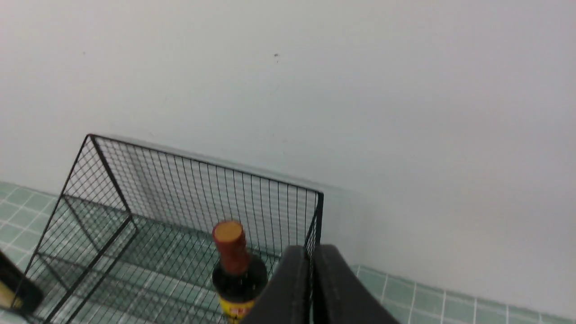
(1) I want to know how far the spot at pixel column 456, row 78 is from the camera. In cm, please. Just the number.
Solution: 40.6
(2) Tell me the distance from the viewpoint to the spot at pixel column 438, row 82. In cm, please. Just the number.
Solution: 41.4
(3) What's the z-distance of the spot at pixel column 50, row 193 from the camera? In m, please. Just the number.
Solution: 0.854
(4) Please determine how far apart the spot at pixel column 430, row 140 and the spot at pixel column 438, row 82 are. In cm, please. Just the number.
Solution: 7.9
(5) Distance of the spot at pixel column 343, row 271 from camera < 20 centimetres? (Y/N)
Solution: Y
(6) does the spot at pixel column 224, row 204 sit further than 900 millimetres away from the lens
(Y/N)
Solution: N
